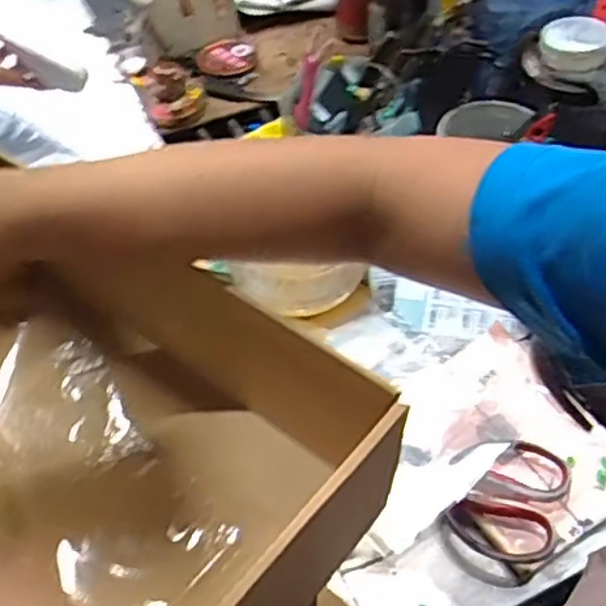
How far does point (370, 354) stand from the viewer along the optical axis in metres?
0.768

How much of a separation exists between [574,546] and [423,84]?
52.7 cm

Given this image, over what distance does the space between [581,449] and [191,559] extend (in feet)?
1.289

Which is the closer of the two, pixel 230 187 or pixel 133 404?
pixel 230 187

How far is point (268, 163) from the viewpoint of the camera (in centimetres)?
34.7

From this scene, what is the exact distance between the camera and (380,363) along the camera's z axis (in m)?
0.750

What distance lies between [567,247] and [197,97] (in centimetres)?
85.6

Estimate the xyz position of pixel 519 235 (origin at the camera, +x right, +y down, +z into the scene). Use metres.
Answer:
(0.086, -0.027, 0.291)

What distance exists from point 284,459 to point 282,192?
164 millimetres

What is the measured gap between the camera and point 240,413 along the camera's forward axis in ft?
1.491

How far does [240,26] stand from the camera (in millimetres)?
1181

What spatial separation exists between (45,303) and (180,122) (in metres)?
0.597

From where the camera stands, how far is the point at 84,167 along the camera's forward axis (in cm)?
37.7

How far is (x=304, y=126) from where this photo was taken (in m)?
0.834

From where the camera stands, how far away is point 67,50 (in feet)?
3.800

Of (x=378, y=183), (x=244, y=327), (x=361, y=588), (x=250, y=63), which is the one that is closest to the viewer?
(x=378, y=183)

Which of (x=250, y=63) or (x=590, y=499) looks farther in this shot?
(x=250, y=63)

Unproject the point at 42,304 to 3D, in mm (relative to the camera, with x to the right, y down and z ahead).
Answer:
(-181, 2, 520)

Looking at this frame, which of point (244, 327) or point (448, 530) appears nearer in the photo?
point (244, 327)

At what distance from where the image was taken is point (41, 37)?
109.8cm

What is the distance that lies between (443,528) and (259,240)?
1.241ft

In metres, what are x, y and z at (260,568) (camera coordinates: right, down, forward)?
(-0.016, 0.103, 0.283)

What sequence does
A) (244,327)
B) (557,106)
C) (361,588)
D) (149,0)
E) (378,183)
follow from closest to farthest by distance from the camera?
1. (378,183)
2. (244,327)
3. (361,588)
4. (557,106)
5. (149,0)
